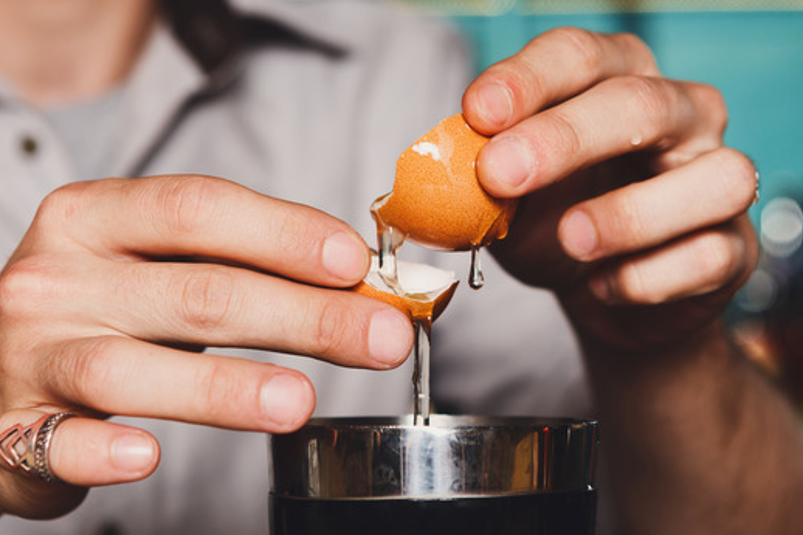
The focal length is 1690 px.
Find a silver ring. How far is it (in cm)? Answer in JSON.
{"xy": [30, 445], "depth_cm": 46.9}
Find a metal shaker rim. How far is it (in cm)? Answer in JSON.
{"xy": [431, 456], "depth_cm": 44.3}
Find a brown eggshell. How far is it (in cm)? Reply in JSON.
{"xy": [444, 193], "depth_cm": 49.3}
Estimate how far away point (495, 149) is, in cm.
49.0
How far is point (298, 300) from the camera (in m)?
0.47
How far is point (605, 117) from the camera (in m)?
0.52
